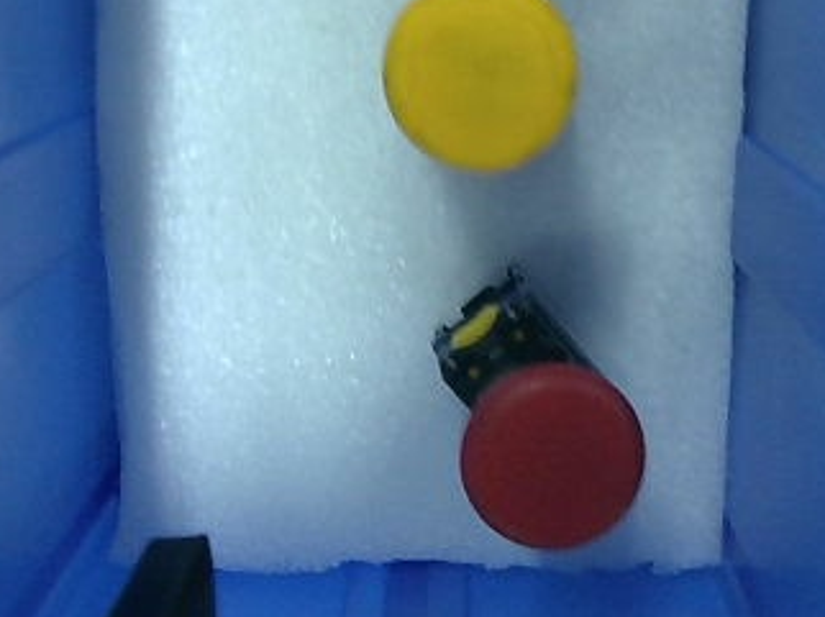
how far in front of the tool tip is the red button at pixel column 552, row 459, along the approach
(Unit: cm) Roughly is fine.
8 centimeters.
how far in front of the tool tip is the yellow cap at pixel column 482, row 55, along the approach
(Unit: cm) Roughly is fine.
8 centimeters.
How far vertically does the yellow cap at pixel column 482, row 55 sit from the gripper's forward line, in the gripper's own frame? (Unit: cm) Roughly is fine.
Up 7 centimeters.
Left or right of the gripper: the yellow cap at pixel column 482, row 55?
Left.
